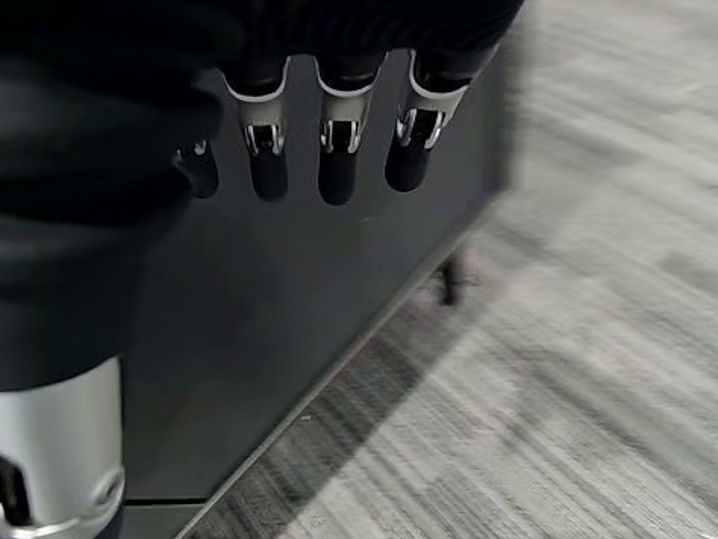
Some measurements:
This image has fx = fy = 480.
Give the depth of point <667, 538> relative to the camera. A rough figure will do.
52 centimetres.
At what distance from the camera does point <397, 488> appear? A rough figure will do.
58 centimetres.
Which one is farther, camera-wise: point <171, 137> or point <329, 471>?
Point <329, 471>.
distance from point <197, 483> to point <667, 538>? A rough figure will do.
48 centimetres.
